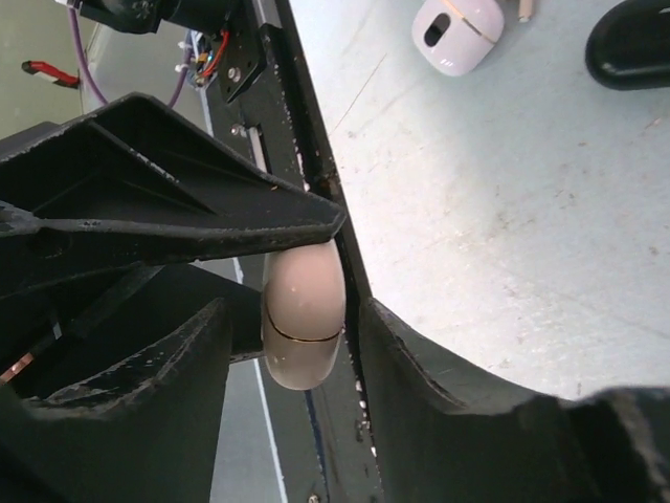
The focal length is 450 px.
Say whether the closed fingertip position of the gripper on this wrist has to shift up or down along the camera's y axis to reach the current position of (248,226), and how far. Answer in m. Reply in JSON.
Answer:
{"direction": "up", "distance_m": 0.025}

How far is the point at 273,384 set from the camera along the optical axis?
0.41 metres

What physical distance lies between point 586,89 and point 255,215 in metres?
0.19

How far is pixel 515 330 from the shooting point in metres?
0.26

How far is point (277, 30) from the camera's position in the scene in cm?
42.0

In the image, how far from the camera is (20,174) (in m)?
0.11

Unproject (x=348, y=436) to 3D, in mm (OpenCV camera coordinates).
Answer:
(9, 141, 346)

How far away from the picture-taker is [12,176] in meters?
0.10

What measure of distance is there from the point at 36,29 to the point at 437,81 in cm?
118.1

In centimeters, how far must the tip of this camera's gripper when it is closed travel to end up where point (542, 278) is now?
15.9

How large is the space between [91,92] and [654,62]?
2.960ft

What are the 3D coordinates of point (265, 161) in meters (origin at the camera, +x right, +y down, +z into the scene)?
(-0.067, -0.085, 0.426)

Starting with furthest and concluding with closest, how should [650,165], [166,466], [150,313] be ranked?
[650,165], [150,313], [166,466]

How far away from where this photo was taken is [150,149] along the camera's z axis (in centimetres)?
14.3

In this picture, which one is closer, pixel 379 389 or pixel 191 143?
pixel 379 389

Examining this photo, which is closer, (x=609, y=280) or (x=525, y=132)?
(x=609, y=280)

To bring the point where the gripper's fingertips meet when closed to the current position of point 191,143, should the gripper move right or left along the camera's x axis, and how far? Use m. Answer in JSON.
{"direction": "left", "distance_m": 0.033}

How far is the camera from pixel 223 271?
0.47 meters

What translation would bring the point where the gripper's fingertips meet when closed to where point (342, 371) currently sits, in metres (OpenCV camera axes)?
(0.019, 0.074, 0.201)

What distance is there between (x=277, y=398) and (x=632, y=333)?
281mm

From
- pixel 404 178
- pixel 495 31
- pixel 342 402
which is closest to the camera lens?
pixel 495 31

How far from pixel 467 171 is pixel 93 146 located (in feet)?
0.71

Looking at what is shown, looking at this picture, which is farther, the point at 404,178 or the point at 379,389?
the point at 404,178

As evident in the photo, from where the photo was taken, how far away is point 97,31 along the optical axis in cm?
80.6

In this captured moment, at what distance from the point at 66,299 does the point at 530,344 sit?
0.743ft

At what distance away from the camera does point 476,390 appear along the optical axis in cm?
7.6

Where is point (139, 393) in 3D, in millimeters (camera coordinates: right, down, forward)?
(-32, 23, 71)
